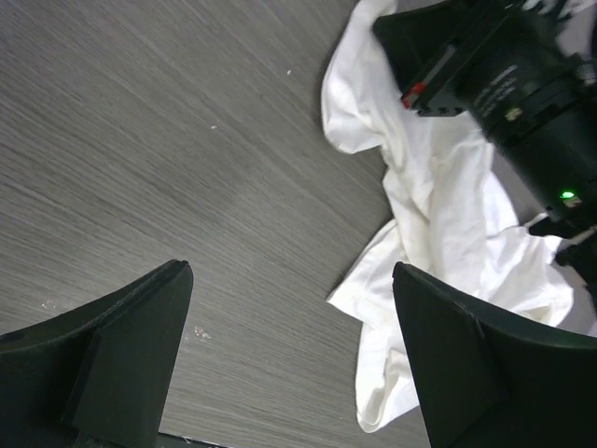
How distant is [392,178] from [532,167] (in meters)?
0.143

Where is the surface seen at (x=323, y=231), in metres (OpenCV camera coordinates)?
(0.021, 0.004, 0.324)

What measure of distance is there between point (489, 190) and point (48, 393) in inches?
17.92

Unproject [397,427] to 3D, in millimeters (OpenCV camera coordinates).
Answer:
(122, 249, 449)

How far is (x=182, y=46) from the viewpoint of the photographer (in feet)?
0.768

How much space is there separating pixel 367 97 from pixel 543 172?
0.156 m

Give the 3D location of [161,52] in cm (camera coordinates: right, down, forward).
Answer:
(-8.7, -10.9, 22.9)

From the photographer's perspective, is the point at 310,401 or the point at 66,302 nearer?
the point at 66,302

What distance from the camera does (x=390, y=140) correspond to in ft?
1.027

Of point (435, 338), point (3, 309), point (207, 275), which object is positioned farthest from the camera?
point (207, 275)

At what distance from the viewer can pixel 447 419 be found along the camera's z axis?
97 mm

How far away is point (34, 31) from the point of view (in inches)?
7.70

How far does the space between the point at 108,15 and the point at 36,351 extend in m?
0.218

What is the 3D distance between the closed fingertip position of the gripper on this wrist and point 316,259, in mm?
179

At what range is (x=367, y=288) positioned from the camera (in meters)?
0.348

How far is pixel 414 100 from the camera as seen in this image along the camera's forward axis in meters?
0.253

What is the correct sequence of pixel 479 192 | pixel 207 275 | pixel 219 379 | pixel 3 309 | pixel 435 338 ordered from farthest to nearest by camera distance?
1. pixel 479 192
2. pixel 219 379
3. pixel 207 275
4. pixel 3 309
5. pixel 435 338

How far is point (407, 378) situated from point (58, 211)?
14.19 inches

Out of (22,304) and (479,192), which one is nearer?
(22,304)

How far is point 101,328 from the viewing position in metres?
0.081

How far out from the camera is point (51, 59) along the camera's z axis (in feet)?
0.662

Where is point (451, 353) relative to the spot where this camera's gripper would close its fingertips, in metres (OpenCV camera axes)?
(0.043, 0.015, -0.055)

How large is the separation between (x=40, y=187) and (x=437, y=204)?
12.12 inches

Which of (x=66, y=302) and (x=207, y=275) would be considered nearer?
(x=66, y=302)

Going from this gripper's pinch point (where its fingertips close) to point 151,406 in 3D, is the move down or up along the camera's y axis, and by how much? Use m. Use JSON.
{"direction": "down", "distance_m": 0.036}

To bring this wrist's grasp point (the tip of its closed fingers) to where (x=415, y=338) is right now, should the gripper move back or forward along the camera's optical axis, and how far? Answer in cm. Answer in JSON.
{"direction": "back", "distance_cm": 2.7}

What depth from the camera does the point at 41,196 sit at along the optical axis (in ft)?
0.699
